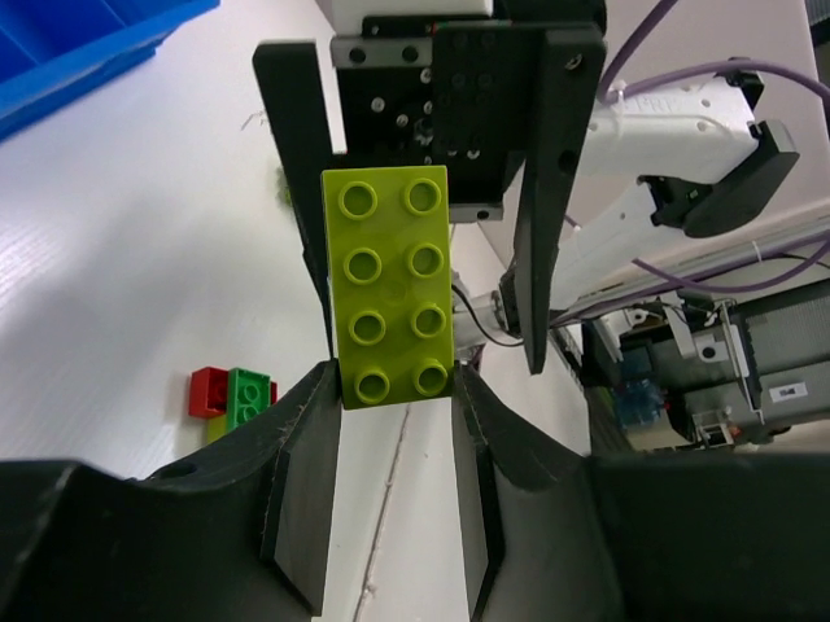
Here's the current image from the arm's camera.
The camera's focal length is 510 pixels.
Ignore everything else; how wide is the lime brick located at (387,214)? No need to be exact. Write numbers in words.

Thirty-one millimetres.

please estimate depth for the blue tray
No need to be exact. Write numbers in words.

Three hundred forty-two millimetres.

How much does the lime brick located at (387,214) measure along its longest side? No need to be exact. Write numbers in words.

Sixty-one millimetres.

